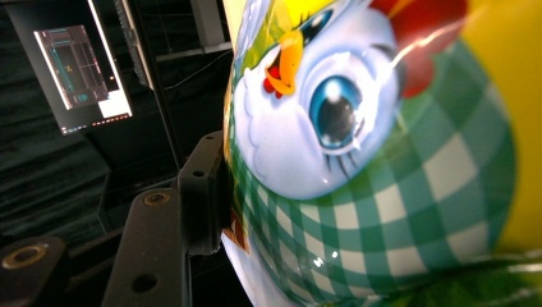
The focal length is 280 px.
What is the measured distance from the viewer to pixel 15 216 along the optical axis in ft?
6.063

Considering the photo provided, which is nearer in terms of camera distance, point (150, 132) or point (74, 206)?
point (150, 132)

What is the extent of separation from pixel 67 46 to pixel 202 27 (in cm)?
71.7

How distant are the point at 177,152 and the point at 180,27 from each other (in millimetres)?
1137

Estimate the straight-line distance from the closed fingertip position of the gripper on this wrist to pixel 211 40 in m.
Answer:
1.694

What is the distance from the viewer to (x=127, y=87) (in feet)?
5.244

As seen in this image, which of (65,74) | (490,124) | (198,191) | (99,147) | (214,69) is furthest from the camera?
(214,69)

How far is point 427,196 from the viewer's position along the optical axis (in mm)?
49

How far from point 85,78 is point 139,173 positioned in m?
0.760

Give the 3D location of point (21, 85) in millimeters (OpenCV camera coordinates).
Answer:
(-1400, -384, 1544)

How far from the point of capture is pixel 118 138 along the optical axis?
1.708 metres

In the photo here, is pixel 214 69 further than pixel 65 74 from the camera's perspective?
Yes

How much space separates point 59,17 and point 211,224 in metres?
1.862

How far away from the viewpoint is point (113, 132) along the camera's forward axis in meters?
1.648

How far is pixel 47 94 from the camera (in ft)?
4.813

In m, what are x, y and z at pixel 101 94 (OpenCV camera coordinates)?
(-0.943, -0.332, 1.535)

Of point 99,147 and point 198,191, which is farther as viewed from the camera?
point 99,147

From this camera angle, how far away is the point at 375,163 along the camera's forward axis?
0.177ft

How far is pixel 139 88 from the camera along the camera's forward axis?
5.884 ft

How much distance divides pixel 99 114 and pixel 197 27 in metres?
0.751

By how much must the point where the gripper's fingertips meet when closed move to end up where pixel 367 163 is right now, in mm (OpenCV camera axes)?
(9, 0, -57)

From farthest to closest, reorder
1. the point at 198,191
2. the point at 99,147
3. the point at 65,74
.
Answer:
1. the point at 99,147
2. the point at 65,74
3. the point at 198,191

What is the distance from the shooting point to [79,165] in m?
1.906

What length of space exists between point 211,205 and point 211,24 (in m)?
1.738

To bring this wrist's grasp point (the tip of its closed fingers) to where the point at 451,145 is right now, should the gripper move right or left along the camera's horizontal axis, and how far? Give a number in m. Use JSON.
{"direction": "right", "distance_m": 0.020}

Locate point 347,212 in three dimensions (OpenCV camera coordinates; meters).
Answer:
(0.016, 0.013, 0.060)

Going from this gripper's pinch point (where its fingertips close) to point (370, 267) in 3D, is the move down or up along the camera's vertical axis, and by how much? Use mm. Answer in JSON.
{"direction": "down", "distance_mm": 22}
